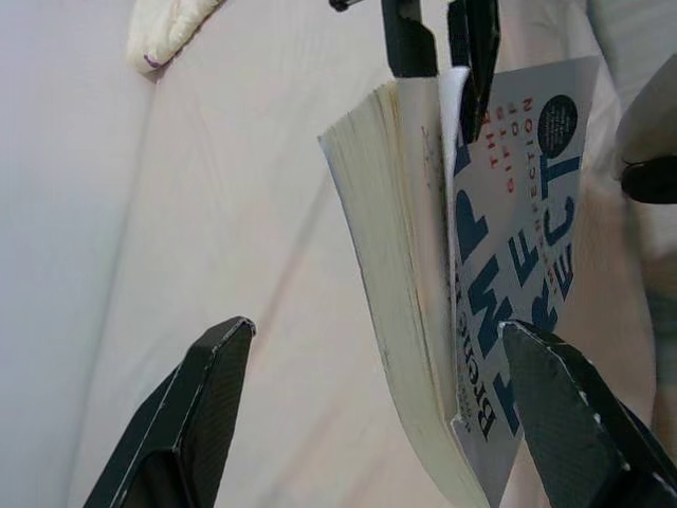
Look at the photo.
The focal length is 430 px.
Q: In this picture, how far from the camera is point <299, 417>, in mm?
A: roughly 402 mm
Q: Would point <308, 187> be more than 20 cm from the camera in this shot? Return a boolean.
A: true
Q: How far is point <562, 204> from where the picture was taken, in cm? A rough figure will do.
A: roughly 26 cm
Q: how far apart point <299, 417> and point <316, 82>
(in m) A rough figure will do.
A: roughly 0.38 m
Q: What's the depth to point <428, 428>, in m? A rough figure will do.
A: roughly 0.15 m
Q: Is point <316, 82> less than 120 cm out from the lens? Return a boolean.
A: true
